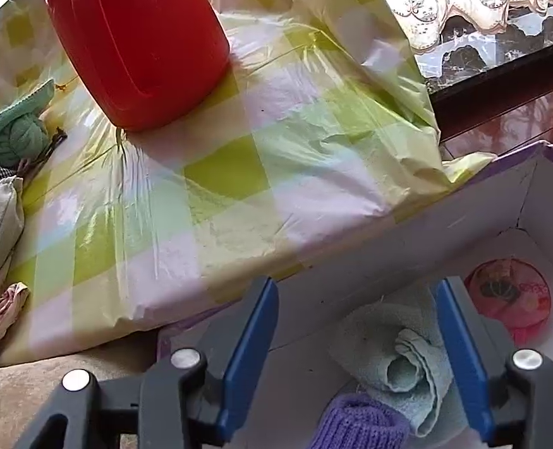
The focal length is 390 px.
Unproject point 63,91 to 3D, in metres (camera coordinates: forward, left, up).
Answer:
(0.494, 0.327, 0.182)

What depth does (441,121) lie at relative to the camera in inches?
39.35

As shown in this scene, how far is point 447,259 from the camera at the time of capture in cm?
30.3

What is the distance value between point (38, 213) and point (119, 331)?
7.33 inches

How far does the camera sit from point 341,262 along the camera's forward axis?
0.822 ft

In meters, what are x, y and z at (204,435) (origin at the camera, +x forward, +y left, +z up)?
(0.073, 0.017, -0.044)

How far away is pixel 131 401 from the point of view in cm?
7.6

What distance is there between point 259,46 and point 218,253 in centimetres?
21.1

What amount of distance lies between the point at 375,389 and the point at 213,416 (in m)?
0.206

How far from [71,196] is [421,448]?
13.75 inches

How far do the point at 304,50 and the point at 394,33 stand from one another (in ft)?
0.260

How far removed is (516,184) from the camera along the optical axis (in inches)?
9.57

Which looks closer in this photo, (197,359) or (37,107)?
(197,359)

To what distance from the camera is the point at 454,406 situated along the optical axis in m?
0.225

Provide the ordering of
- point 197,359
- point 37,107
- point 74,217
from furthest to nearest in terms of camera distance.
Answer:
point 37,107
point 74,217
point 197,359

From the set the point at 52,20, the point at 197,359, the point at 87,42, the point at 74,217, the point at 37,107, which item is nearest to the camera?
the point at 197,359

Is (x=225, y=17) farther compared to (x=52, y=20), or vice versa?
(x=225, y=17)

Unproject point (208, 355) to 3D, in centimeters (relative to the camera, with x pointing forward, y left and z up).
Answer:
(8.9, 1.7, -3.1)

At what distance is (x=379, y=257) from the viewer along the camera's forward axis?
10.34 inches

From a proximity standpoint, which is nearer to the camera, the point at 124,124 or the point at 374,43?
the point at 374,43

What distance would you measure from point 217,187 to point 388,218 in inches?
4.54

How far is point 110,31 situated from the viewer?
0.225 m

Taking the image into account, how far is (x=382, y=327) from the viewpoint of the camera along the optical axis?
0.875 feet
